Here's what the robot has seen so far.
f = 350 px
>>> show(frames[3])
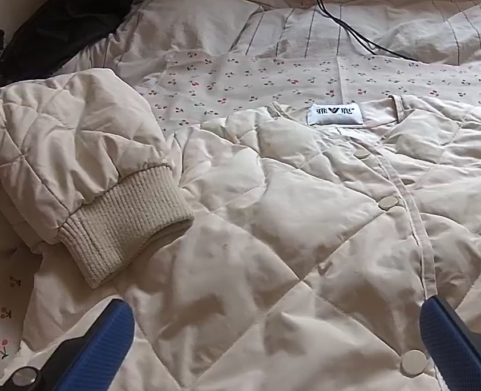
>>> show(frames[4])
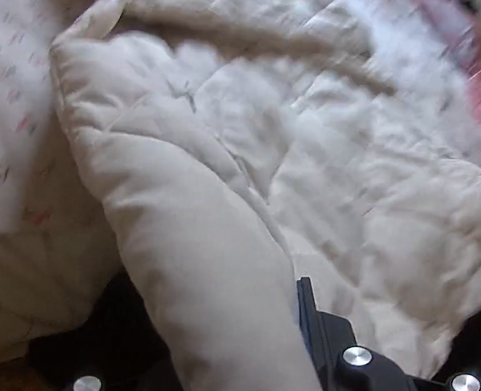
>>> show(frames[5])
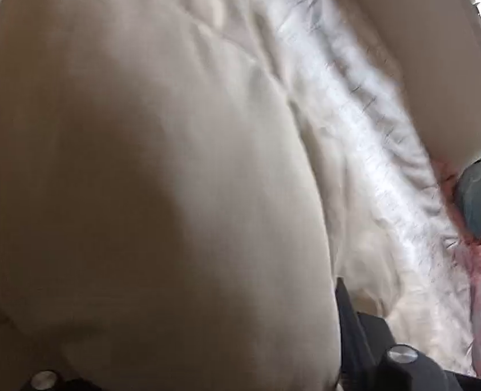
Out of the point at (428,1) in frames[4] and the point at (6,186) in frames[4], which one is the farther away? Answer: I'd go with the point at (428,1) in frames[4].
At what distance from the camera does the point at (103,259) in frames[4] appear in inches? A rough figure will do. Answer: Depth: 9 inches.
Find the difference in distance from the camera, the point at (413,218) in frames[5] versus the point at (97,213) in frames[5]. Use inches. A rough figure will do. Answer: Estimated 25 inches.
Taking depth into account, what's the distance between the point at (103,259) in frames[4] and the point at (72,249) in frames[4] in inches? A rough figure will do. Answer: I'd say 1 inch.
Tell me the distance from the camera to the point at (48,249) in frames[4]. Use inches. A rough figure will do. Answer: Roughly 8 inches.
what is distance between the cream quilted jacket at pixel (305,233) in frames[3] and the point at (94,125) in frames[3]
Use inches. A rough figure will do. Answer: About 8 inches, straight-line.
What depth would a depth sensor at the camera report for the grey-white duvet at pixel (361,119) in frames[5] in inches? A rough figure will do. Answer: Roughly 27 inches.
